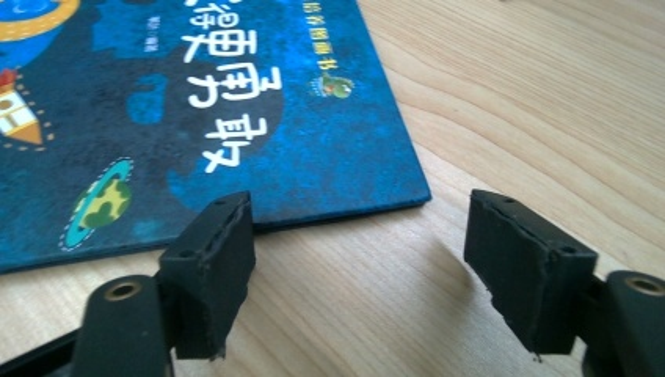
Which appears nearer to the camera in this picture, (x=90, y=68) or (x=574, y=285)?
(x=574, y=285)

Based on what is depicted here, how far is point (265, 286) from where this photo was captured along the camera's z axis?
0.102 meters

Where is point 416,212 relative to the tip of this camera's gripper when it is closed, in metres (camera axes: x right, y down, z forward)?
(0.020, 0.002, 0.004)

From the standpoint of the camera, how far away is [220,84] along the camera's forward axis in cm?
12.5

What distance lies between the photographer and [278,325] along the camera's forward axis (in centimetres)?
9.7

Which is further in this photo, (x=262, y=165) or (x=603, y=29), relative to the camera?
(x=603, y=29)

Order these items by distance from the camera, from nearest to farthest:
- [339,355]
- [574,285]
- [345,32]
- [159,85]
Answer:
1. [574,285]
2. [339,355]
3. [159,85]
4. [345,32]

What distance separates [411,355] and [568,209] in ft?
0.254

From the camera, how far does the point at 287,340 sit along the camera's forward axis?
3.76 inches

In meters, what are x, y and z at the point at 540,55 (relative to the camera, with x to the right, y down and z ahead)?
(0.098, -0.062, 0.160)

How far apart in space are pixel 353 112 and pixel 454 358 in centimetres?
8.3

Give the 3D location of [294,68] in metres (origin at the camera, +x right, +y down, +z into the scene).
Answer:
(-0.015, -0.047, 0.134)

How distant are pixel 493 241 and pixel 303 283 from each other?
5.5cm

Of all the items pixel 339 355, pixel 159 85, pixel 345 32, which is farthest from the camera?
pixel 345 32

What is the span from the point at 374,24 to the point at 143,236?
13.8 cm

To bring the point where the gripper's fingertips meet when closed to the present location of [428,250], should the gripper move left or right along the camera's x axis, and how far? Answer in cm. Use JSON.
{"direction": "right", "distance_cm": 2.3}

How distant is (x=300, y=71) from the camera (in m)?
0.133

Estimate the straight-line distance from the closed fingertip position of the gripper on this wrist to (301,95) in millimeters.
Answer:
46

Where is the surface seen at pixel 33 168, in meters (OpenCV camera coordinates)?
(-0.086, -0.006, 0.098)

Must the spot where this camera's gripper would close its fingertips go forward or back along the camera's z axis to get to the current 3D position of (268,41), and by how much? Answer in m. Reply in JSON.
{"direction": "forward", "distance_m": 0.032}

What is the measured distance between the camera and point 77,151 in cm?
10.1

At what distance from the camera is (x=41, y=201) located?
9.3 centimetres

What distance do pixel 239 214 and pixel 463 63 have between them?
0.418 ft

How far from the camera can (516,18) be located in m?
0.173

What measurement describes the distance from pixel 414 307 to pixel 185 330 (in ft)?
0.214

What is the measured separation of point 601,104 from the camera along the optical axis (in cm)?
14.6
